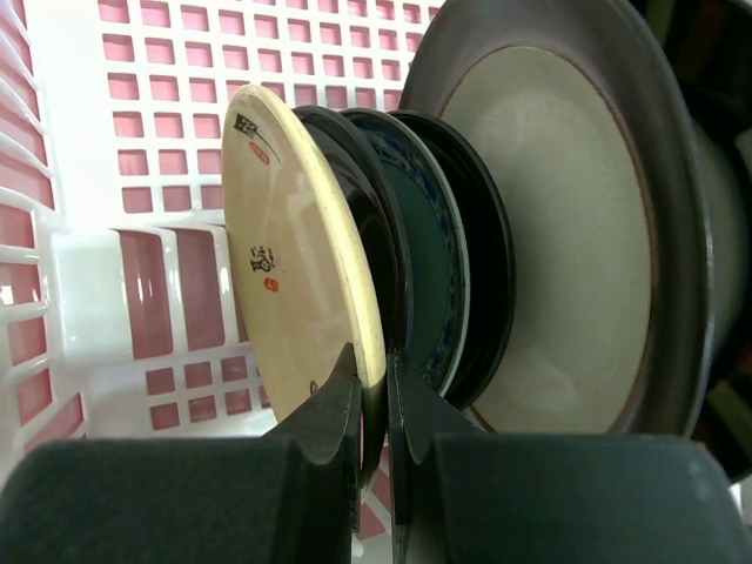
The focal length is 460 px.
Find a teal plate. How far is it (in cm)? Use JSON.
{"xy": [437, 243], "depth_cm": 17.0}
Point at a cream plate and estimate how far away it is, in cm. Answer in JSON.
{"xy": [301, 275], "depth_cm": 17.3}
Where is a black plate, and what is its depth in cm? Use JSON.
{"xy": [474, 187], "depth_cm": 17.8}
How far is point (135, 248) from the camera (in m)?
0.21
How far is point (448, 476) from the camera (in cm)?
4.1
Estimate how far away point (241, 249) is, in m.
0.22
